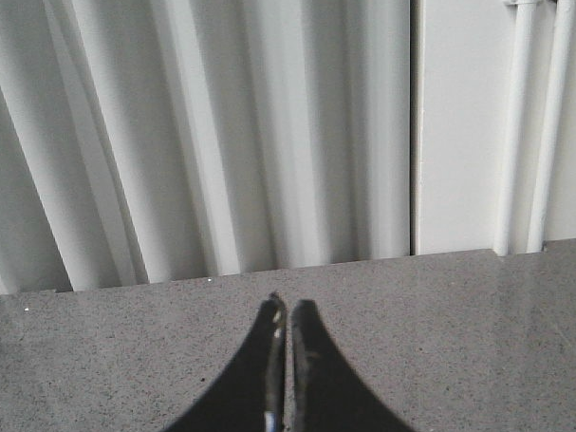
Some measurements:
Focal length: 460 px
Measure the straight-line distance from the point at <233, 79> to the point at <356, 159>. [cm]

20.7 cm

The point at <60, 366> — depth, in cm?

58.9 cm

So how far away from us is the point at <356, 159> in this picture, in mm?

676 mm

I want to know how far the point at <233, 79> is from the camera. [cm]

62.5 cm

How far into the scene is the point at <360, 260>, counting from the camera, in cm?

75.3 cm

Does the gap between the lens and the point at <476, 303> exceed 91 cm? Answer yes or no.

no

